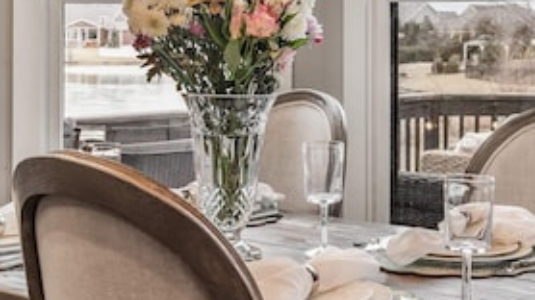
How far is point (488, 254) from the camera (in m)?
2.031
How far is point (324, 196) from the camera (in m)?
2.031
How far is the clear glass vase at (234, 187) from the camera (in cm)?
203.1
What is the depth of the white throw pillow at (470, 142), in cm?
325.6
